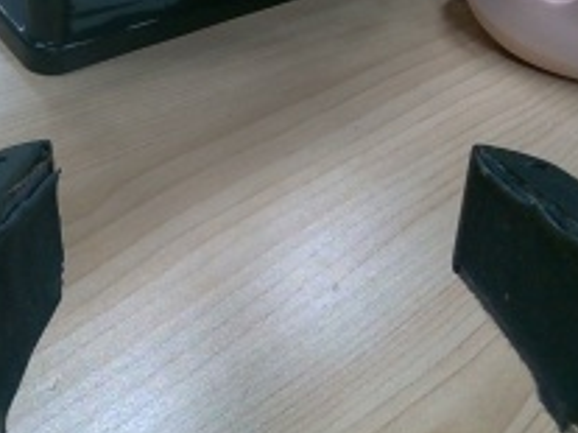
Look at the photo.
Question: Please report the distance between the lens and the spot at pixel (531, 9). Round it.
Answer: 31 cm

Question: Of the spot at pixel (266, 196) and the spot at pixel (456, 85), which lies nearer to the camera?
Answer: the spot at pixel (266, 196)

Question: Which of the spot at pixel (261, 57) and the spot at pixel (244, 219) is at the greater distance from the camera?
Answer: the spot at pixel (261, 57)

